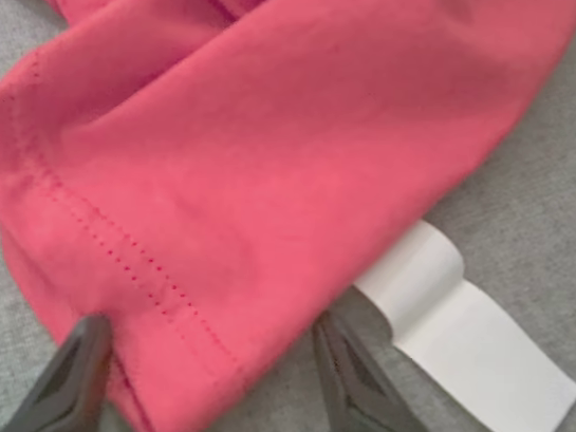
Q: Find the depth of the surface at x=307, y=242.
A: 11.3 cm.
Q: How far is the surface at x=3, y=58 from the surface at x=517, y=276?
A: 14.8 cm.
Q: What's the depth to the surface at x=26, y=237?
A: 10.3 cm.
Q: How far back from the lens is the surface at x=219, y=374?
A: 9.2 cm.
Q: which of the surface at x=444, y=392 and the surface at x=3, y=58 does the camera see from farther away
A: The surface at x=3, y=58.
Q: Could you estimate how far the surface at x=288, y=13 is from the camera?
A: 12.5 cm.
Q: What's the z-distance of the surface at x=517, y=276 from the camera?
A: 12.9 cm.
